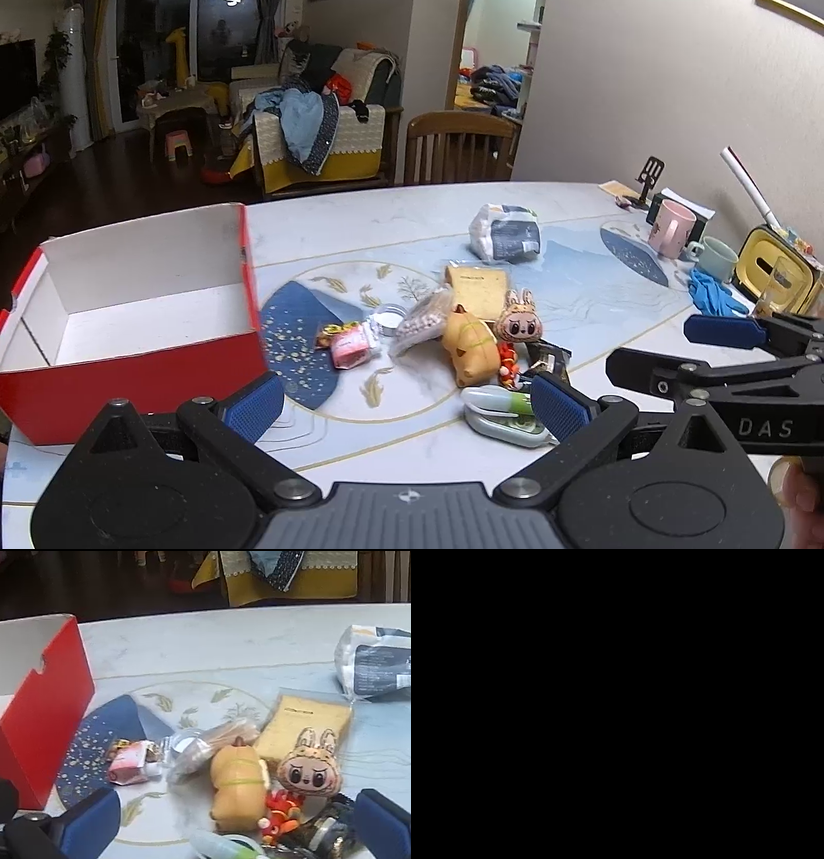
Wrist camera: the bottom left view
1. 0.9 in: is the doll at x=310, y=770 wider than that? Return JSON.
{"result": true}
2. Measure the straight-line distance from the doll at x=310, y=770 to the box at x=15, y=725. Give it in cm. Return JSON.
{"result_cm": 25.4}
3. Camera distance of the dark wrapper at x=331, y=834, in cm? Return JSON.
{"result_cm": 30.9}
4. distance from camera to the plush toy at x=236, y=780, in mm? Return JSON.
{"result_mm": 342}
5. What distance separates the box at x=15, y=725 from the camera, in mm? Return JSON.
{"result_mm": 345}
